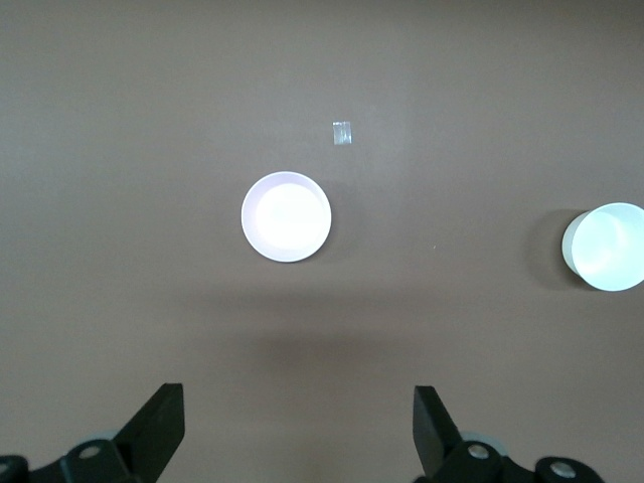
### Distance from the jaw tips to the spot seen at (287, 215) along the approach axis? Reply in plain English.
Something like 39.4 centimetres.

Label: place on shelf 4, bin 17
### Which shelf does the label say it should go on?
The label says it should go on shelf 4.

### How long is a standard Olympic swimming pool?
A standard Olympic swimming pool is 50 metres long.

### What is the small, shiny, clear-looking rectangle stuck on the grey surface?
It looks like a small piece of clear tape.

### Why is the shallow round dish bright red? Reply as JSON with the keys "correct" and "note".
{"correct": false, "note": "The shallow round dish is white, not red."}

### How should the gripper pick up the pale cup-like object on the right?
Grip its sides gently.

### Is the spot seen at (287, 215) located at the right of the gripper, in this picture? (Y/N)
N

